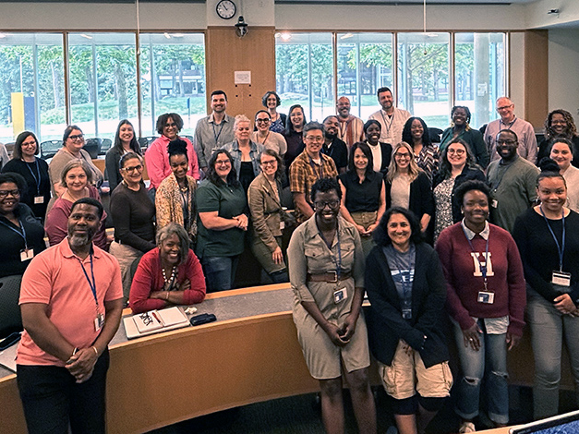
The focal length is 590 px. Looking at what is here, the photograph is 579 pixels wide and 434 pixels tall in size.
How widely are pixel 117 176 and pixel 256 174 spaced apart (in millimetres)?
1497

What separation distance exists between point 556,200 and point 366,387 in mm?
1365

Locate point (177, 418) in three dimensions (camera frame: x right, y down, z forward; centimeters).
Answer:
(-57, 102, 301)

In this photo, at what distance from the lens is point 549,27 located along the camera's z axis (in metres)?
10.7

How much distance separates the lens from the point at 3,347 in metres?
2.73

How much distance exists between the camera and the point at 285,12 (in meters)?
10.1

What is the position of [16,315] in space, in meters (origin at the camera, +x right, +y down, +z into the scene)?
(-1.44, 0.52, 3.13)

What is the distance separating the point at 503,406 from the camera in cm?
305

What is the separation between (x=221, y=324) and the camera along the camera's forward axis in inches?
119

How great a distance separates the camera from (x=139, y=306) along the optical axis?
3126 mm

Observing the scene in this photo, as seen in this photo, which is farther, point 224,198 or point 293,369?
point 224,198

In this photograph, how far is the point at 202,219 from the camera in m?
3.84

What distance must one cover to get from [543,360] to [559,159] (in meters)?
1.51

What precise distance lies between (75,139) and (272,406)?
2.98 m

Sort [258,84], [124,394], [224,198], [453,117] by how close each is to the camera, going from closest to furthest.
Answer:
[124,394], [224,198], [453,117], [258,84]

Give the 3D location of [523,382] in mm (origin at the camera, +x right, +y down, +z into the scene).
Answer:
(1345, 954, 3393)

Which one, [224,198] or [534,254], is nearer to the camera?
[534,254]

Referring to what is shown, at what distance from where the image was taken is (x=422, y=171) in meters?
4.41

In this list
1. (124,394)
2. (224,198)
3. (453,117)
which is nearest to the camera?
(124,394)

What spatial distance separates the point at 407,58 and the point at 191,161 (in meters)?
7.00

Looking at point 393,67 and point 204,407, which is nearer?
point 204,407

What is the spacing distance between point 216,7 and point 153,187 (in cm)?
531

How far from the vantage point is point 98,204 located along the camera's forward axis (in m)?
2.56
